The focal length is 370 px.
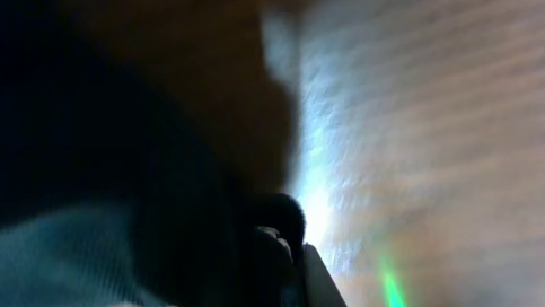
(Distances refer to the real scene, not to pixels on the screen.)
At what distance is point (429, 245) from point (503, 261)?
4.6 centimetres

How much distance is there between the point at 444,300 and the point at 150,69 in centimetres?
18.5

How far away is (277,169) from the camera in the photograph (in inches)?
3.69

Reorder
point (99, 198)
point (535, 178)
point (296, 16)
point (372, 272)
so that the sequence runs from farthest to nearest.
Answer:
point (372, 272), point (535, 178), point (99, 198), point (296, 16)

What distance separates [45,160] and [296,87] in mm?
53

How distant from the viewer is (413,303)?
7.28 inches

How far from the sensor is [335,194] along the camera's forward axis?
104 mm

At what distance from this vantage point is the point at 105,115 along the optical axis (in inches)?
2.78

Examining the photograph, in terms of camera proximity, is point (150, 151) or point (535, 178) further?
point (535, 178)

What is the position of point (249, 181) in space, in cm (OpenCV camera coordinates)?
(-0.6, 0.7, 9.6)

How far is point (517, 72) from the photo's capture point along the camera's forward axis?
75 millimetres

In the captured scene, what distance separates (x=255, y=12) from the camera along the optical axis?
6.1cm

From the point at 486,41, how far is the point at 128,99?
69 mm

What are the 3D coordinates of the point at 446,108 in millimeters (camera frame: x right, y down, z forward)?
(40, -10, 82)

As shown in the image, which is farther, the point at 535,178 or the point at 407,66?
the point at 535,178

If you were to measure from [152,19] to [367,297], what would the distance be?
0.156 m

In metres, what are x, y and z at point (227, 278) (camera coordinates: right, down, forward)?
(-0.012, 0.034, 0.100)

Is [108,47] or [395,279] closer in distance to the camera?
[108,47]

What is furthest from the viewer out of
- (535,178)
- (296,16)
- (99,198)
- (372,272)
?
(372,272)

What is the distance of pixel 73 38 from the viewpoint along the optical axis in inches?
2.40

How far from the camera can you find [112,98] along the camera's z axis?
0.069 m

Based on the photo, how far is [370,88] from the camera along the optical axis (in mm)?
75

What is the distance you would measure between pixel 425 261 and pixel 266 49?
0.118m
